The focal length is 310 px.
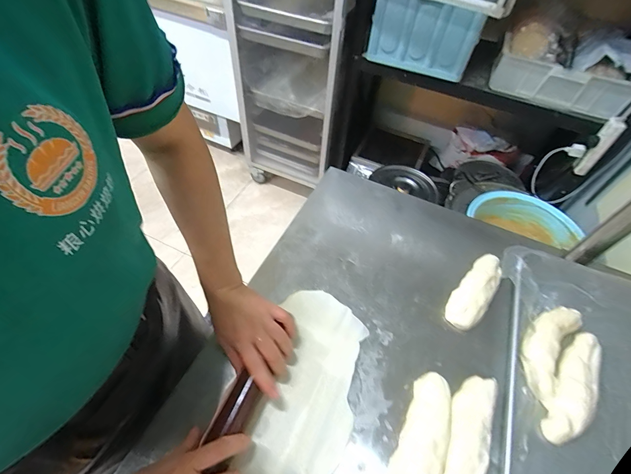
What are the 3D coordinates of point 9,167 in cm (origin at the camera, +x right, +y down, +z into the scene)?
(-14.2, -3.2, 14.2)

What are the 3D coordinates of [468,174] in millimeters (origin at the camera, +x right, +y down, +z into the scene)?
(729, -295, 1458)

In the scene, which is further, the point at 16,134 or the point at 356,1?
the point at 356,1

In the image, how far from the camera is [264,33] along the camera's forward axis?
1.209 m

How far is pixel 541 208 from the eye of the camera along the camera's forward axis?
1.058 m

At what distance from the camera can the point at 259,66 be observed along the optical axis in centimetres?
145.2

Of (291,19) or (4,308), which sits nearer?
(4,308)

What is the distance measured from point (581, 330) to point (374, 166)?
1.219 meters

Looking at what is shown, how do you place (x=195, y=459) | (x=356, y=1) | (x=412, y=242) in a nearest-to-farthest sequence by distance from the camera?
(x=195, y=459) < (x=412, y=242) < (x=356, y=1)

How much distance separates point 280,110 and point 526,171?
126.7 cm

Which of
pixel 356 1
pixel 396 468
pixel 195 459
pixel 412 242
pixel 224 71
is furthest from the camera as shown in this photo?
pixel 224 71

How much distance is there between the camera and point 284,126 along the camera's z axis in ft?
5.031

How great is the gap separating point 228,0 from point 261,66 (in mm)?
293

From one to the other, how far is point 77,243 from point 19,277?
1.20 inches

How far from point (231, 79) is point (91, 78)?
1.424m

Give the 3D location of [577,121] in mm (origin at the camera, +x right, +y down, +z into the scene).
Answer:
(882, -389, 1032)

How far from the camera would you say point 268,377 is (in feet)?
1.251

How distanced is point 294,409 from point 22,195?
37.3cm

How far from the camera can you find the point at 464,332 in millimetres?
489

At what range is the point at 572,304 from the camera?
511 mm

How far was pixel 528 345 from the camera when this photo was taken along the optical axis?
1.514 ft

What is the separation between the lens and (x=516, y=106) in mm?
1080

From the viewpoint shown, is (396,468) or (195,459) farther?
(396,468)
